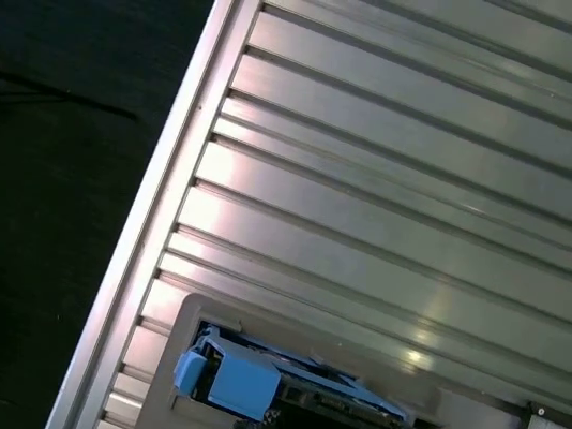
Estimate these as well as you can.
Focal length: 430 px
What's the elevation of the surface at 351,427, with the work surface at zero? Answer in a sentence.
The surface at 351,427 is 15.4 centimetres above the work surface.
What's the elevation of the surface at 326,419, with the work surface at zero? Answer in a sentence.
Measured up from the work surface, the surface at 326,419 is at 15.4 centimetres.
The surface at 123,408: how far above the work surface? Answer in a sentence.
The surface at 123,408 is 0.0 centimetres above the work surface.
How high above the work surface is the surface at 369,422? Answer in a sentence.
Measured up from the work surface, the surface at 369,422 is at 15.3 centimetres.
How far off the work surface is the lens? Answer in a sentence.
The camera is 33.9 centimetres above the work surface.
